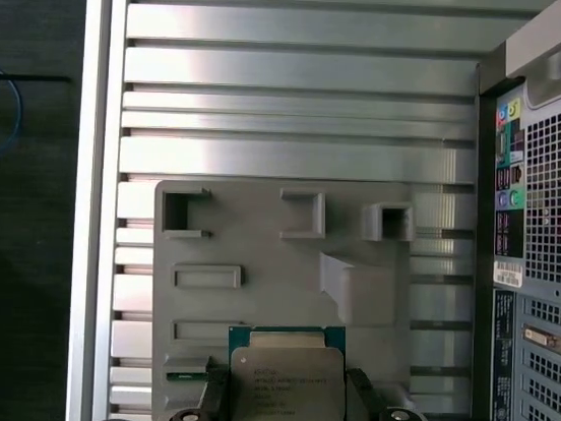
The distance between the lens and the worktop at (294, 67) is 355 mm.
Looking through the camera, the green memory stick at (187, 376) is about 313 mm away.
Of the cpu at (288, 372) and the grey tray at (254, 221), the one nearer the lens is the cpu.
